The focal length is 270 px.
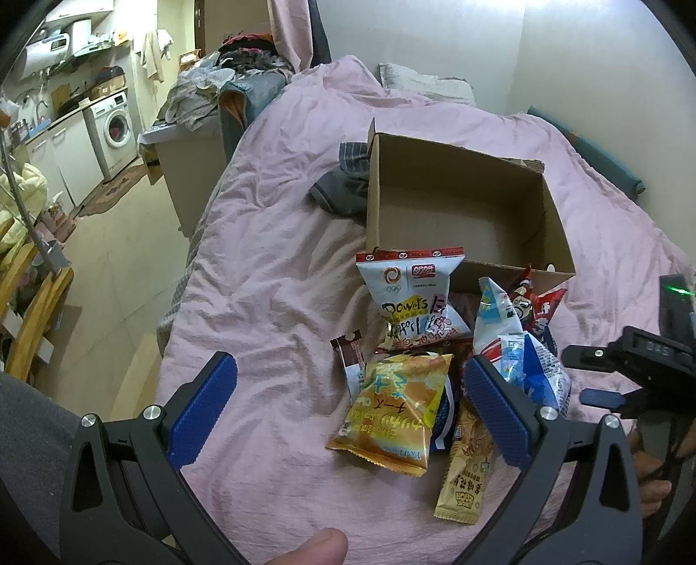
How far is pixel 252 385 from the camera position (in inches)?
9.15

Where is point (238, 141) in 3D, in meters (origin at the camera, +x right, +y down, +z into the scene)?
(-0.244, -0.303, 0.499)

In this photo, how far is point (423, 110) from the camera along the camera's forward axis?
911mm

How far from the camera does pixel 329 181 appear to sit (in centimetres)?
43.7

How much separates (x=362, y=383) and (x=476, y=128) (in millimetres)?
1059

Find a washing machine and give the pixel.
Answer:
(115, 131)

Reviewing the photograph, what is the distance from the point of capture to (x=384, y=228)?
37.8cm

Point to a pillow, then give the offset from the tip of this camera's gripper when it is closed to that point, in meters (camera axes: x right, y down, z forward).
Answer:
[426, 85], offset (0.465, -1.199, 1.125)

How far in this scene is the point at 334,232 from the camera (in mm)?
394

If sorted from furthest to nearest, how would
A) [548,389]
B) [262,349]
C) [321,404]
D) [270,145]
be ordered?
[270,145] > [262,349] > [321,404] > [548,389]

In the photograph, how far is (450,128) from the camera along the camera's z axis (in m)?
0.82

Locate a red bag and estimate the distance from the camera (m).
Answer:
[540, 305], 0.232 m

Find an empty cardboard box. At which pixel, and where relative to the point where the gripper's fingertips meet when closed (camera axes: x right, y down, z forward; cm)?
[461, 204], offset (18.7, -15.8, 27.7)

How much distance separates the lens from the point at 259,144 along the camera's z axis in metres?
0.45

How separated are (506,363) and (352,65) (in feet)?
3.79

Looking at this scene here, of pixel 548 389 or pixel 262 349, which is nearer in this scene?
pixel 548 389

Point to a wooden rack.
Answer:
(31,313)

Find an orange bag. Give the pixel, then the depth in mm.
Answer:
(396,409), 172 mm

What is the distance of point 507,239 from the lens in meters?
0.39

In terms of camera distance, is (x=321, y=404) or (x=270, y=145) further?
(x=270, y=145)

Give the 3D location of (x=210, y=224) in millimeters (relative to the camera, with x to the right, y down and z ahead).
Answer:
(-219, -85, 377)

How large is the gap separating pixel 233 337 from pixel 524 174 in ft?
1.53

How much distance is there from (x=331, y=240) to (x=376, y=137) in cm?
15.8
